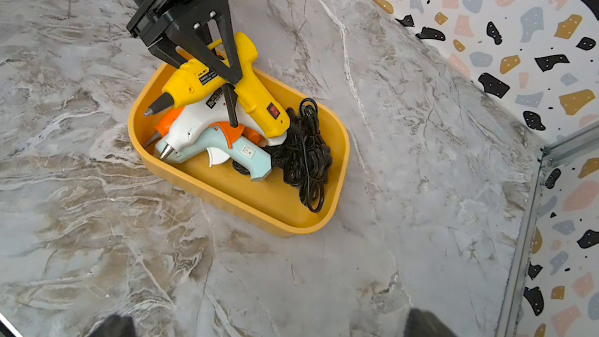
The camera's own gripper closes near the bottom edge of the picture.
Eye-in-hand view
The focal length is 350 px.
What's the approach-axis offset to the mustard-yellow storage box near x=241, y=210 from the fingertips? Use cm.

About 24.4 centimetres.

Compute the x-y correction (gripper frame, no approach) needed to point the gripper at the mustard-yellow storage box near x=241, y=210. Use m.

Shift 0.037 metres to the left and 0.154 metres down.

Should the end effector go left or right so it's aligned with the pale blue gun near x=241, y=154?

Left, judging by the image.

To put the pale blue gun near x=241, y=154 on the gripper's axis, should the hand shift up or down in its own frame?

For pointing at the pale blue gun near x=241, y=154, the required vertical shift in the tool frame is down.

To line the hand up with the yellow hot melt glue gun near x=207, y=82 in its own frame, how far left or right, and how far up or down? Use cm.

The in-plane displacement from the gripper axis to the yellow hot melt glue gun near x=207, y=82 amounts to 6.7 centimetres to the left and 2.4 centimetres down.

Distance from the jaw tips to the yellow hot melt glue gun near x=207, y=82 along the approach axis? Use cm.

26.4 centimetres along the approach axis.

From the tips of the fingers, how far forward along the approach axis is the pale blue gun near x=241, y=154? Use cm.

Approx. 27.6 centimetres.

